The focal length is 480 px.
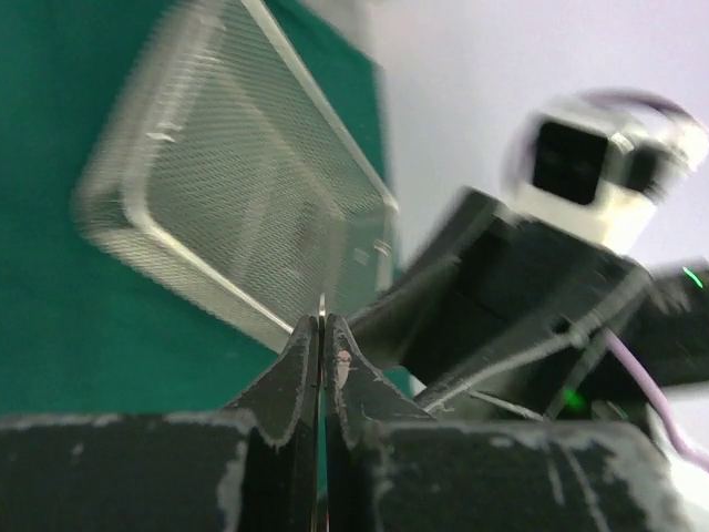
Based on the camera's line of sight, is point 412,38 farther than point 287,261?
Yes

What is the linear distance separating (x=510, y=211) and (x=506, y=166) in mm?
553

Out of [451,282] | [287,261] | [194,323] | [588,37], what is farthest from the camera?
[588,37]

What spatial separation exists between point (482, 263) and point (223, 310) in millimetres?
238

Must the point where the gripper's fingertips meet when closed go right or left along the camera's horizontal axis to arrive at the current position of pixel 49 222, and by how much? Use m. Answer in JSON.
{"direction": "left", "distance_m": 0.183}

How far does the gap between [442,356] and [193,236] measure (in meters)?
0.248

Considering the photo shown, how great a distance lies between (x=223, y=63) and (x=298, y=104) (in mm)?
86

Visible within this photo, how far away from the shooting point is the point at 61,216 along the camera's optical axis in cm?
29.9

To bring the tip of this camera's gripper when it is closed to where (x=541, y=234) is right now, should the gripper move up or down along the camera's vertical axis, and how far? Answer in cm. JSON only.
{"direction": "up", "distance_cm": 3.4}

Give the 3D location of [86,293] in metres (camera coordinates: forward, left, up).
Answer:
(0.309, 0.179, -0.018)

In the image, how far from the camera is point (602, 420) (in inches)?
11.54

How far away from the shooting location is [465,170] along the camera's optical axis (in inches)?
31.22

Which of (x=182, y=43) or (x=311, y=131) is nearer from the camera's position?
(x=182, y=43)

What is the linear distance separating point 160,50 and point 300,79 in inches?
5.49

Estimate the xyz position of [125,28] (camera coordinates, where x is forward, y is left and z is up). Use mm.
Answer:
(357, 177, 183)

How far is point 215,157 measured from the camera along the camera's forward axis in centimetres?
43.0

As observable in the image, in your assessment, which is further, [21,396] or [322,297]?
[322,297]

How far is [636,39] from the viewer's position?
2.230 feet

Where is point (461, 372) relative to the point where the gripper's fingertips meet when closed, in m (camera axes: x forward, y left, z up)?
(0.032, -0.050, -0.021)

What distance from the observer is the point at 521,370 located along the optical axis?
0.209m

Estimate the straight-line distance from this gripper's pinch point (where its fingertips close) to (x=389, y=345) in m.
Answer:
0.087

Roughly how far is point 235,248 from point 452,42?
1.849ft

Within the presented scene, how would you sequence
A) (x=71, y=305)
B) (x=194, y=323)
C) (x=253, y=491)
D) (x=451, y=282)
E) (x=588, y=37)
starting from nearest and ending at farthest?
1. (x=253, y=491)
2. (x=451, y=282)
3. (x=71, y=305)
4. (x=194, y=323)
5. (x=588, y=37)

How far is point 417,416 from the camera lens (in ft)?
0.242

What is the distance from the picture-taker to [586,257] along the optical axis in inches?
8.56

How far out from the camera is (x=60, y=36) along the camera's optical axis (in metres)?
0.310

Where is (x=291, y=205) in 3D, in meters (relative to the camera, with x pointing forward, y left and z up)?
(0.531, 0.071, 0.067)
